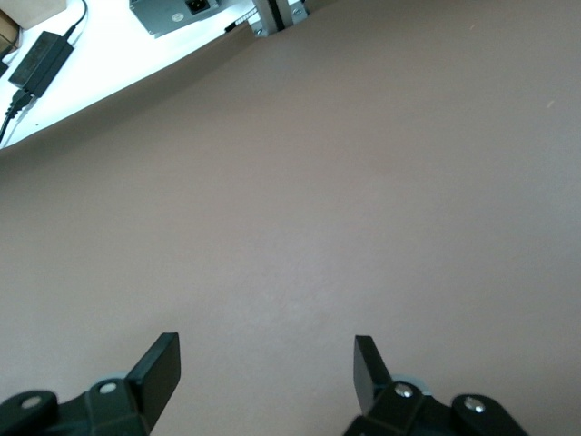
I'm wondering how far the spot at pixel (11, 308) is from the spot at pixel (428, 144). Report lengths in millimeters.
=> roughly 559 millimeters
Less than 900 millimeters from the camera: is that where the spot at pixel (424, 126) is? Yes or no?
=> yes
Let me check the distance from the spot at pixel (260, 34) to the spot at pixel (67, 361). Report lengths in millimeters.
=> roughly 490 millimeters
